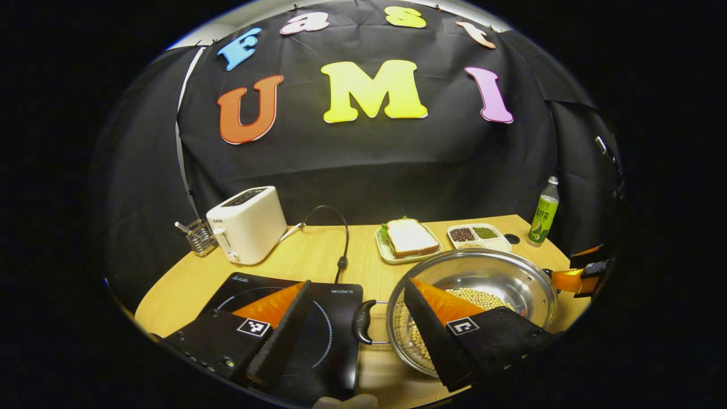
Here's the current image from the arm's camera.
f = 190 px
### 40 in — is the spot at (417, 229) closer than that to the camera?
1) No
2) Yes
2

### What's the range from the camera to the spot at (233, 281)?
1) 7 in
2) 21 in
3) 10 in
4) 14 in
3

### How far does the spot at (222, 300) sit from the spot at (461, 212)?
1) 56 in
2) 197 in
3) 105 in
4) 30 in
4

